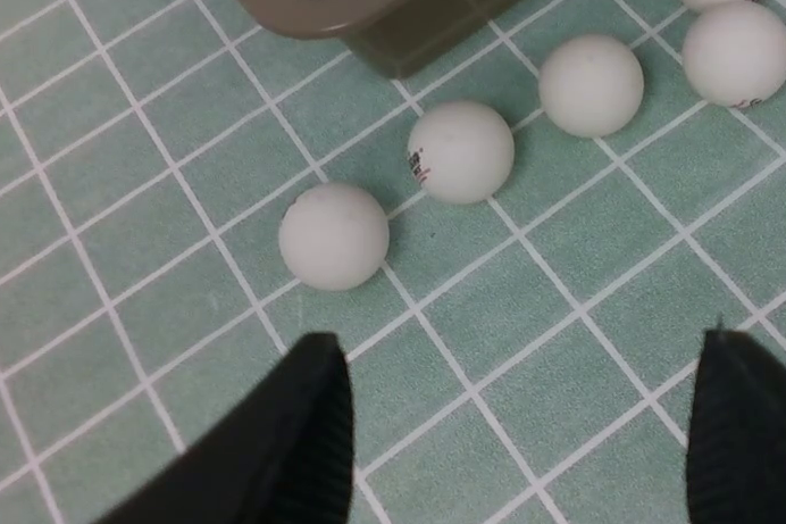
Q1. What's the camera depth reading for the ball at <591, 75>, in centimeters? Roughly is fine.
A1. 38 cm

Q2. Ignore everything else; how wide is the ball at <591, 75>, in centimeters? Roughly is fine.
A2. 4 cm

